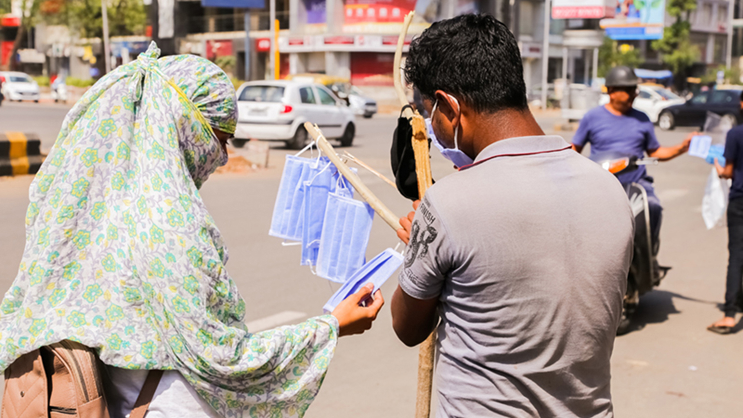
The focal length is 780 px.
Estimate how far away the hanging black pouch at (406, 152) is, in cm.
233.8
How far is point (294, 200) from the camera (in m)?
2.779
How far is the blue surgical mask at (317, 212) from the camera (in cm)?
272.5
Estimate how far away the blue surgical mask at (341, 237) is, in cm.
263.3
